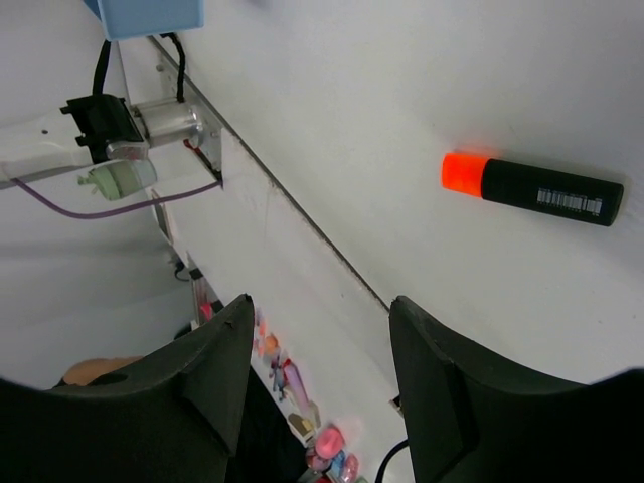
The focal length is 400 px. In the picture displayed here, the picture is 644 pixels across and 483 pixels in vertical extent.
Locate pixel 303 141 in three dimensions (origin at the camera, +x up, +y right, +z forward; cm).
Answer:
(11.0, -2.7, 41.6)

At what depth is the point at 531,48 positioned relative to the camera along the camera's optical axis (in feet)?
0.69

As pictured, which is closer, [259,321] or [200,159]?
[200,159]

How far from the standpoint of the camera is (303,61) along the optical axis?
363 millimetres

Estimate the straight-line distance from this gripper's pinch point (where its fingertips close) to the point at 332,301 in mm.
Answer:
352

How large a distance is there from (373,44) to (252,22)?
0.577 ft

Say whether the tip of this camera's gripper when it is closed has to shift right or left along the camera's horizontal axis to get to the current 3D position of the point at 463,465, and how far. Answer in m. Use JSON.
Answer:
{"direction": "right", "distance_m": 0.027}

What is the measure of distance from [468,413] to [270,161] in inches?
17.85

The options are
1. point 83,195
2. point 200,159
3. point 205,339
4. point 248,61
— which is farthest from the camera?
point 83,195

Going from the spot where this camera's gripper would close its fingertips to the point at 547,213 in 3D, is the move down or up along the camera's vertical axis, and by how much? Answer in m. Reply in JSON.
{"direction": "up", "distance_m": 0.041}

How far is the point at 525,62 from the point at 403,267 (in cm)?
20.0

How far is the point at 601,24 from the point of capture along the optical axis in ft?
0.60

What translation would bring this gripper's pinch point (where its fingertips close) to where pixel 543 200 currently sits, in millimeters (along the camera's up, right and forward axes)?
(48, 126, 76)

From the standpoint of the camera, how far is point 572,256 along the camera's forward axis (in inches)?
9.37

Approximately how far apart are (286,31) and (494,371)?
1.224ft

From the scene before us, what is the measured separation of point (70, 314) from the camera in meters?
1.31

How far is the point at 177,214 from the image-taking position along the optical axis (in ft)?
3.12

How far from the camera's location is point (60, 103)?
0.84m

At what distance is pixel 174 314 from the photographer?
1.70 m

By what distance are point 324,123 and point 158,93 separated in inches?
17.86

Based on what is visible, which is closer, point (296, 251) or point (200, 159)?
point (296, 251)

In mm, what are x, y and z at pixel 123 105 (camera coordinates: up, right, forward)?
(194, -282, 537)

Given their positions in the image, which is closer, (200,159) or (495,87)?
(495,87)

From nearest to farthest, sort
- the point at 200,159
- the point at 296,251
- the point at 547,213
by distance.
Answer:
the point at 547,213
the point at 296,251
the point at 200,159

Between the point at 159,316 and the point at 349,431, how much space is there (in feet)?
4.08

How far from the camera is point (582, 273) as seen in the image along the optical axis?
0.779 ft

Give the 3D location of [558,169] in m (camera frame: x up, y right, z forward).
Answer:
(0.044, 0.131, 0.224)
